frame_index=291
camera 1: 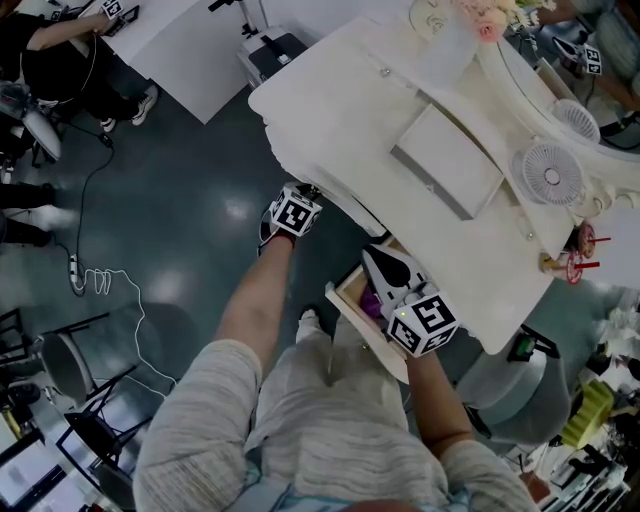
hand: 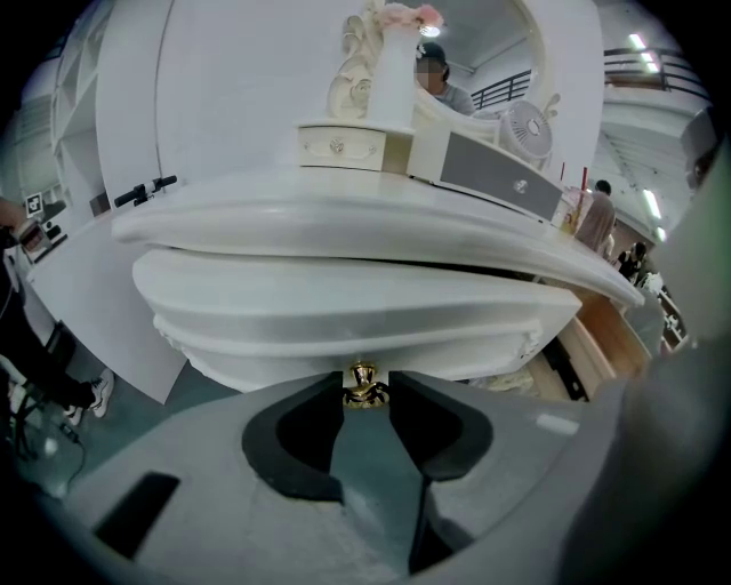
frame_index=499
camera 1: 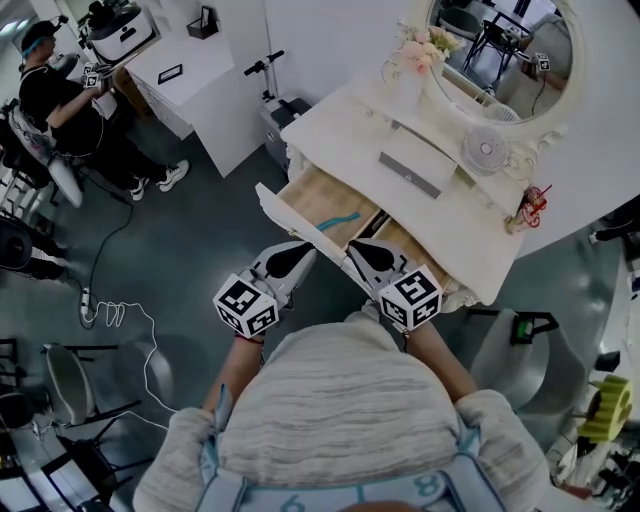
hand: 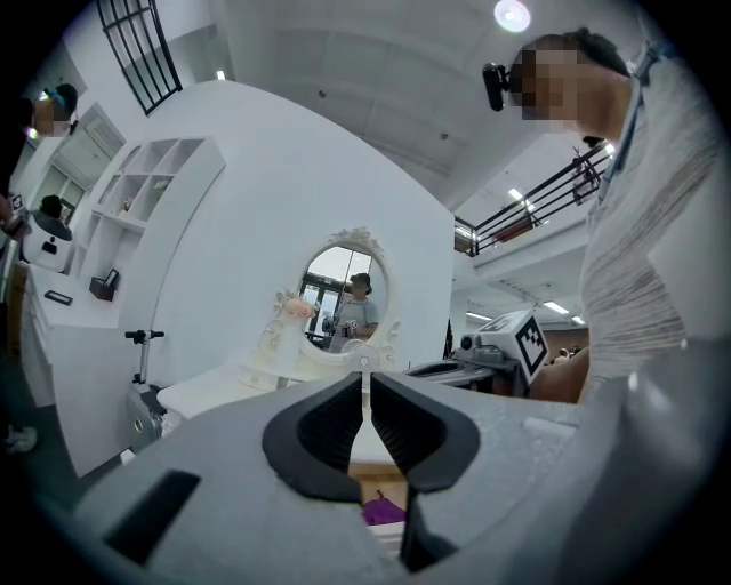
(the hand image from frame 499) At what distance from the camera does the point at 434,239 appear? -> The point at 434,239 sits 107.6 cm from the camera.
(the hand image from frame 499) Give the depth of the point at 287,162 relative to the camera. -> The camera depth at the point at 287,162 is 93.0 cm.
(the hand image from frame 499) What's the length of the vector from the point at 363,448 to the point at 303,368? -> Straight-line distance, the point at 363,448 to the point at 303,368: 43.4 cm.
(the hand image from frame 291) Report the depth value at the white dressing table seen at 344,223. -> The distance from the camera to the white dressing table seen at 344,223 is 7.6 cm.
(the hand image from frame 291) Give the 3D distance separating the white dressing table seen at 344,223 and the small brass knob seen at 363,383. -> Going straight from the white dressing table seen at 344,223 to the small brass knob seen at 363,383 covers 8.7 cm.
